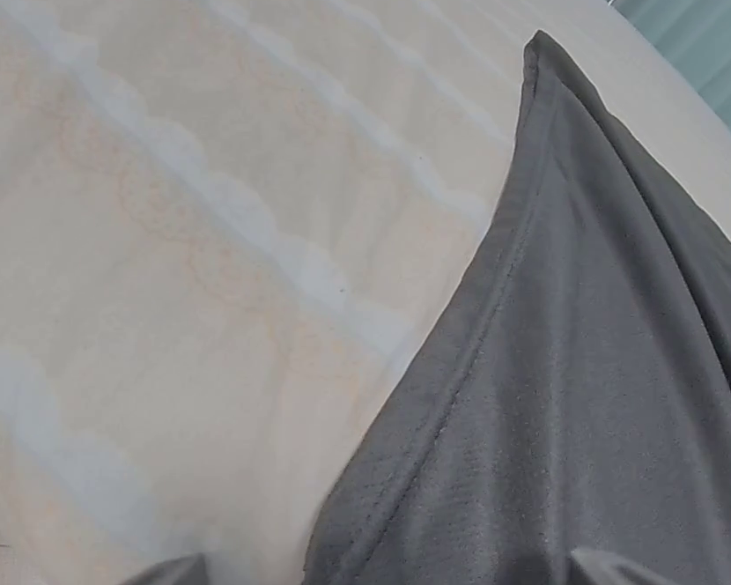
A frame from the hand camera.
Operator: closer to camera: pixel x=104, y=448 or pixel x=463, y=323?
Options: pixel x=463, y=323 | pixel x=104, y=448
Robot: pixel x=104, y=448
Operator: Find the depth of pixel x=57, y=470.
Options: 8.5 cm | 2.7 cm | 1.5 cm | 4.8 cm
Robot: 8.5 cm
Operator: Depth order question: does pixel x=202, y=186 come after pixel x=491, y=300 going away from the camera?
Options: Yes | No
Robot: No
